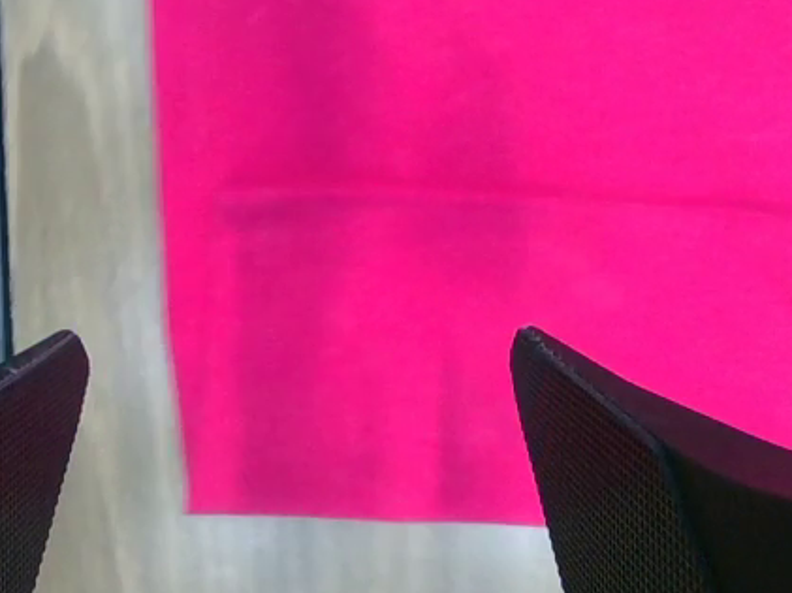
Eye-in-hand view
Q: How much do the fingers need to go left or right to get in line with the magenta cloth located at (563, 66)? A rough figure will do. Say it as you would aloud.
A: Seventy-six millimetres to the right
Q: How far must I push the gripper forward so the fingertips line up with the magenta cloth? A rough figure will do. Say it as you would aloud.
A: Ninety-six millimetres
